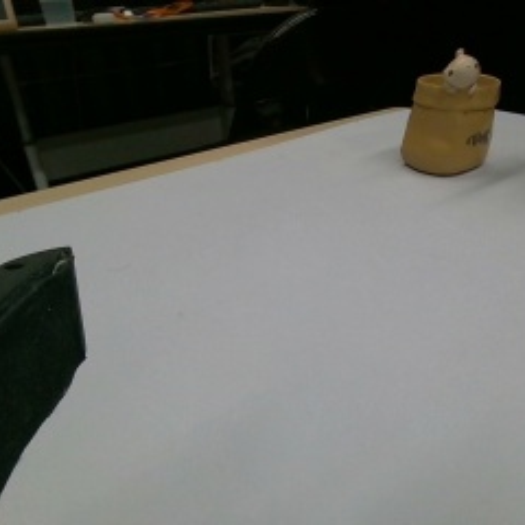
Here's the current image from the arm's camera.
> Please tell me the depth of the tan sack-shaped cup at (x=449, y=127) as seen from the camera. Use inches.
It's about 16.6 inches away.
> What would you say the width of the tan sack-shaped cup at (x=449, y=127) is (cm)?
Around 7.4 centimeters, I'd say.
